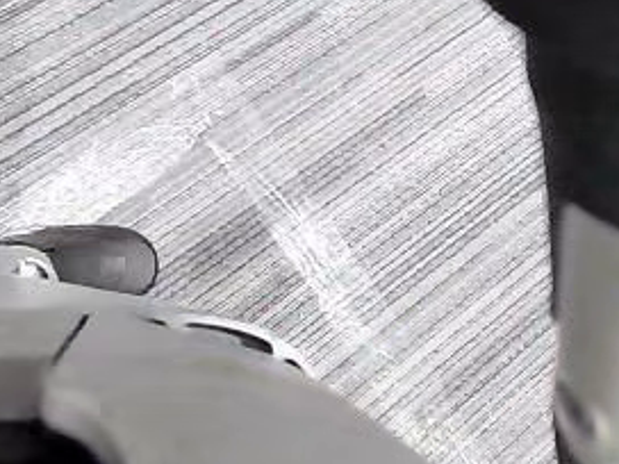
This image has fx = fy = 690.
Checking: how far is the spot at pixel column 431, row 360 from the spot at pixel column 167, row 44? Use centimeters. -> About 36.4 cm, straight-line.
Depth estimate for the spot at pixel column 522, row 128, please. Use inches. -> Around 26.5 in.
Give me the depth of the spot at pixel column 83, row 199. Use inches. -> That's 21.7 in.
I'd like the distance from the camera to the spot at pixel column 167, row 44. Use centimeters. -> It's about 56.6 cm away.
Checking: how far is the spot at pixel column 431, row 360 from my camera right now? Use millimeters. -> That's 649 mm.
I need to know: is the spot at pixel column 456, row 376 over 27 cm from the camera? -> Yep
